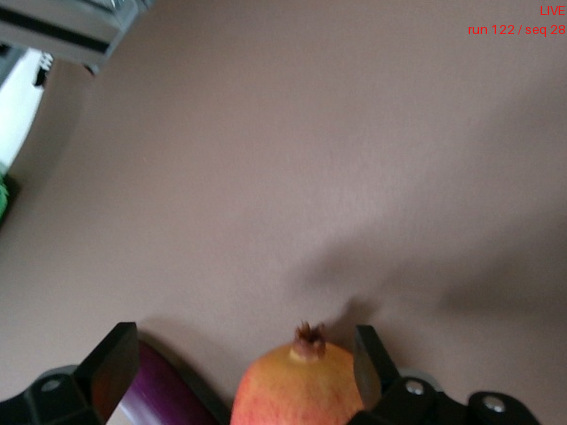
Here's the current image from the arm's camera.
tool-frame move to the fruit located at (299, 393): right by 2.2 cm, down by 2.6 cm, back by 0.5 cm
